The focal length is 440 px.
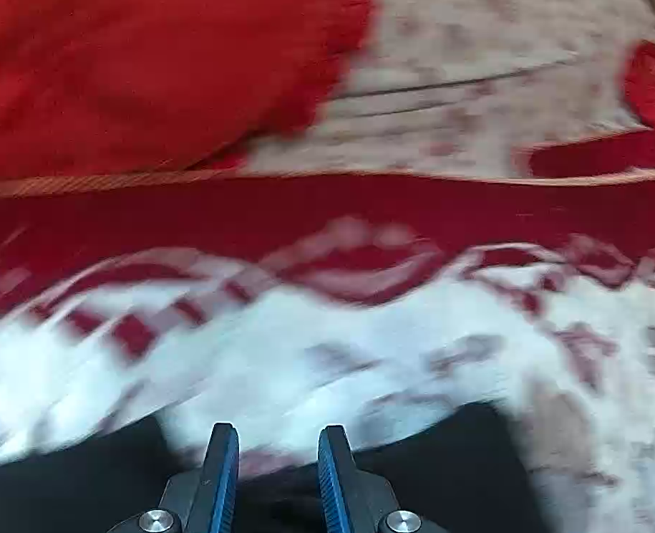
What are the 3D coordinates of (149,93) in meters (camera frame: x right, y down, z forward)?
(-0.115, -0.121, 0.266)

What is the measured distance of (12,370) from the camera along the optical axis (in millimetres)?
171

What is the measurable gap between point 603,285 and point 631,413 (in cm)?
12.5

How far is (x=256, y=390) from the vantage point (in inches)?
7.99

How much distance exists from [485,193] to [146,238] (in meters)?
0.293

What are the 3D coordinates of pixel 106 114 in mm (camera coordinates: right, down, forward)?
(-145, -109, 262)

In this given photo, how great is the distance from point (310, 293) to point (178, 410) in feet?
0.336

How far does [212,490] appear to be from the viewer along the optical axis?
0.279 ft

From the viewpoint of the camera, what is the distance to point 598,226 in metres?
0.409

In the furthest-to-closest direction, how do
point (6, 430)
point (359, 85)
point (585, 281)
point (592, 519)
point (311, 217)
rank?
point (359, 85), point (585, 281), point (311, 217), point (592, 519), point (6, 430)

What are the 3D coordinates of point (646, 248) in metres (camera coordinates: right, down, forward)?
(0.361, -0.037, 0.404)

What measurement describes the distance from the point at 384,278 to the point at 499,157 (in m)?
0.331

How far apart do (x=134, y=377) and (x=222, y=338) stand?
0.049m

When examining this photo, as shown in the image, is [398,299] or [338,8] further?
[338,8]

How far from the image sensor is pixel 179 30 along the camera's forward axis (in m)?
0.246

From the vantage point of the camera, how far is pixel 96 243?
0.239 meters

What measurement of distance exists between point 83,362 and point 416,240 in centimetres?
22.3

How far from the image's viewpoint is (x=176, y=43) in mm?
251

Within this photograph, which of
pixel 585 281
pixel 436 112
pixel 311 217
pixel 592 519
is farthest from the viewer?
pixel 436 112

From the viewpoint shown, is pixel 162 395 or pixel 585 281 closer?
pixel 162 395

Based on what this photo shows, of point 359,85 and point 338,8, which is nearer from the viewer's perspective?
point 338,8

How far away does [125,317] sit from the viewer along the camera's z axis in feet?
0.684

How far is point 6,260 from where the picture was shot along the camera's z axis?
21.3 cm
